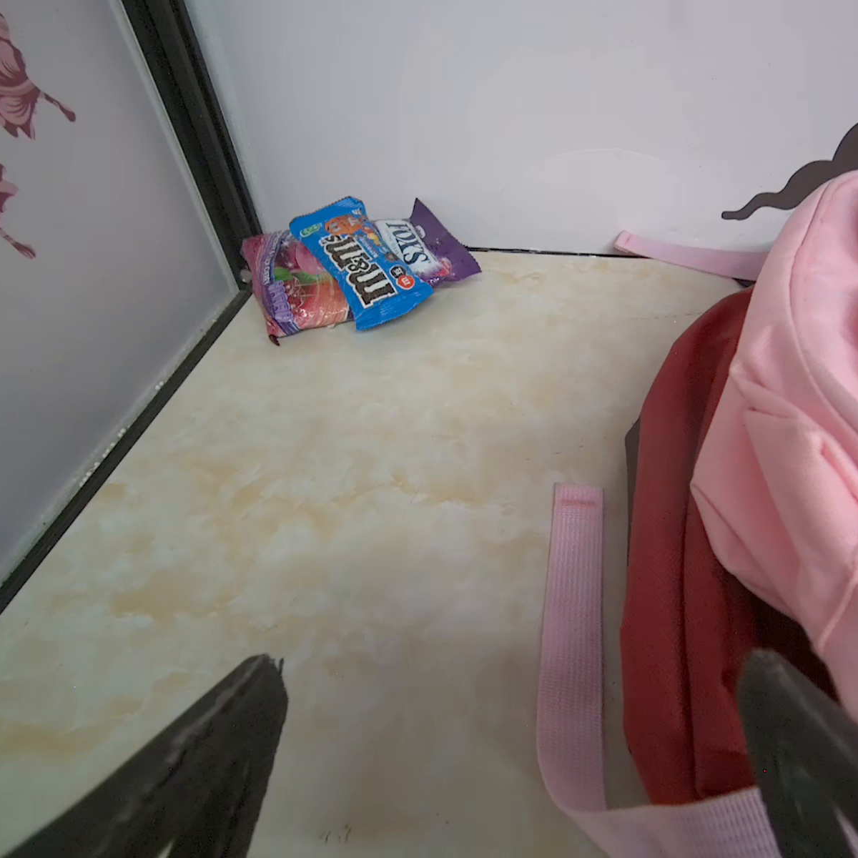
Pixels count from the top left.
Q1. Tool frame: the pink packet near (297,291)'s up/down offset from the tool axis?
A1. Aligning the fingers with the pink packet near (297,291), as seen in the wrist camera, takes a vertical move of 0.2 inches up.

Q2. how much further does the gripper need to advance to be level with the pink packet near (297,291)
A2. Projected onto the approach axis, the distance from the fingertips to the pink packet near (297,291) comes to 11.7 inches.

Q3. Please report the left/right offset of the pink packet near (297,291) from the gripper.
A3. Lining my fingers up with the pink packet near (297,291) takes a sideways move of 6.0 inches left.

